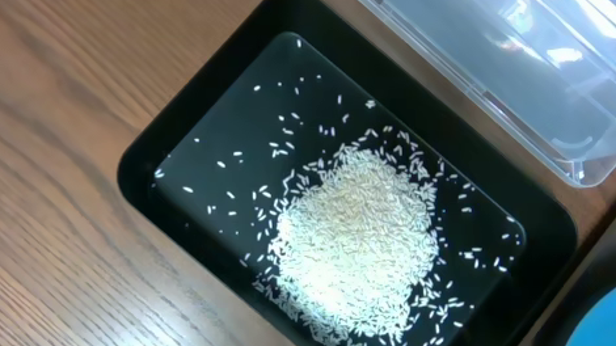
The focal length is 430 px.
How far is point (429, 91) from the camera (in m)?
0.296
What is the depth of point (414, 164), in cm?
31.9
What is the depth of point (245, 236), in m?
0.309
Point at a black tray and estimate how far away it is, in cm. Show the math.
Location: (291, 39)
Endpoints: (263, 315), (443, 106)
Size in pixels = √((443 − 263)² + (315 − 106)²) = 276 px
Real size ≈ 19.6 cm
Distance from the camera = focal length × real size ÷ size in pixels = 430 × 19.6 ÷ 276 = 30.5 cm
